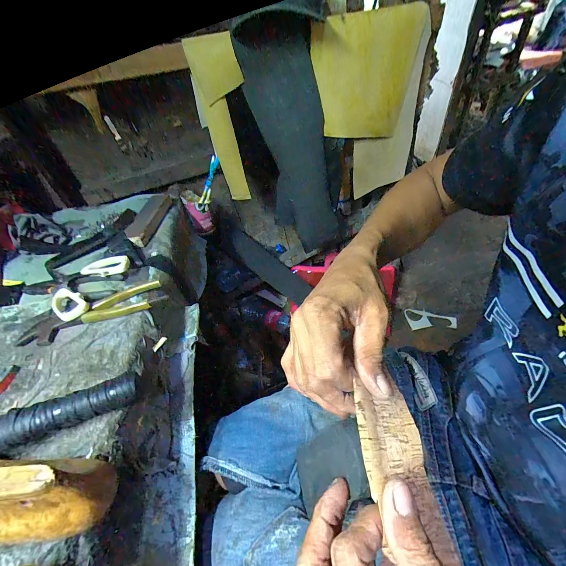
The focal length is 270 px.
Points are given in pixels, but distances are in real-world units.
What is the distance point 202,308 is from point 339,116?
0.74m

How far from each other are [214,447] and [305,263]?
0.74 m

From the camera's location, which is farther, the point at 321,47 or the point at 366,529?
the point at 321,47

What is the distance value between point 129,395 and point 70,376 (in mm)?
107

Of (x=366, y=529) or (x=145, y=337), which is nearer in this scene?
(x=366, y=529)

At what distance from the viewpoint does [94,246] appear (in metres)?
0.52

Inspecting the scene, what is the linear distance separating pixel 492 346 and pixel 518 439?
0.09 m

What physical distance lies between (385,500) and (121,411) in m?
0.28

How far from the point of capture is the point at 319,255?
101.4 centimetres

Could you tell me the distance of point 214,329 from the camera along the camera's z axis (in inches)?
39.82

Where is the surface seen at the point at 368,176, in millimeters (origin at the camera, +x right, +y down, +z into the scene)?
(222, -277, 707)

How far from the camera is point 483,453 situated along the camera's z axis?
295mm

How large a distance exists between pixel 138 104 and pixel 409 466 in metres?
0.76

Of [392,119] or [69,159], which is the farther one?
[69,159]

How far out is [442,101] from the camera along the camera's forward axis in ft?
4.95

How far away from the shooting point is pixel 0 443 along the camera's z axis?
0.26 m

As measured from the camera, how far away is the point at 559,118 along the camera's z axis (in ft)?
0.66

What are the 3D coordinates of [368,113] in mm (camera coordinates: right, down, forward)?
(184, -364, 584)

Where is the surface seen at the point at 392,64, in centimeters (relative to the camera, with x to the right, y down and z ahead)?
(21.6, -43.1, 53.6)

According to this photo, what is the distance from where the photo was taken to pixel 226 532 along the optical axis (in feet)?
1.05

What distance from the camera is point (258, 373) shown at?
99.1 centimetres

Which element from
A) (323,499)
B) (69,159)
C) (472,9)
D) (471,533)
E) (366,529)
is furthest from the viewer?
(472,9)

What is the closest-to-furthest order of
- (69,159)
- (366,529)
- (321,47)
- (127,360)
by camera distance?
(366,529), (127,360), (321,47), (69,159)
